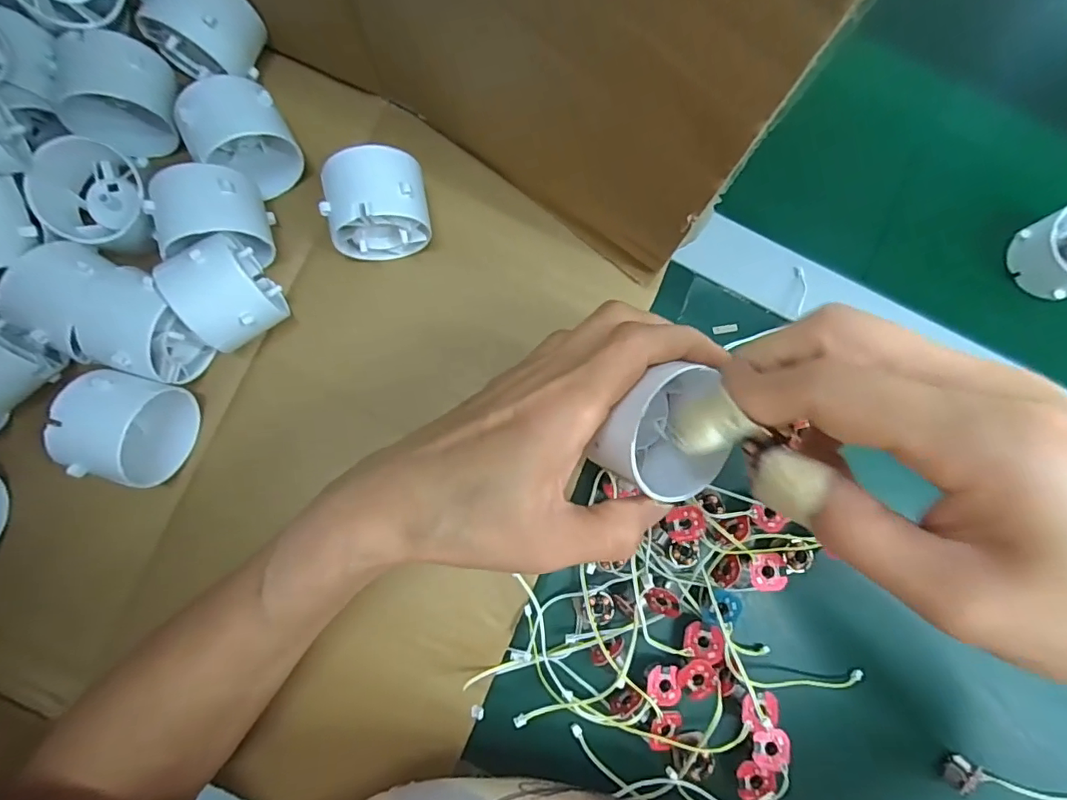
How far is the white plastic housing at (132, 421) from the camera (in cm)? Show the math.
Endpoints: (44, 429), (200, 428)
Real span ≈ 7.4 cm
Span in the image = √((200 - 44)² + (429 - 428)²) = 156 px
Focal length ≈ 520 px
Depth = focal length × real span / span in the image = 520 × 7.4 / 156 = 24.7 cm
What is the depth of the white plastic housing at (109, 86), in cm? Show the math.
Endpoints: (118, 32), (118, 150)
Real span ≈ 6.2 cm
Span in the image = 150 - 32 = 118 px
Depth = focal length × real span / span in the image = 520 × 6.2 / 118 = 27.3 cm
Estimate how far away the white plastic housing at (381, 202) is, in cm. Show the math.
Endpoints: (374, 144), (374, 261)
Real span ≈ 6.0 cm
Span in the image = 261 - 144 = 117 px
Depth = focal length × real span / span in the image = 520 × 6.0 / 117 = 26.7 cm
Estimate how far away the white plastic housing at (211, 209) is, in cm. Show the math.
Endpoints: (149, 213), (272, 214)
Real span ≈ 6.1 cm
Span in the image = √((272 - 149)² + (214 - 213)²) = 123 px
Depth = focal length × real span / span in the image = 520 × 6.1 / 123 = 25.8 cm
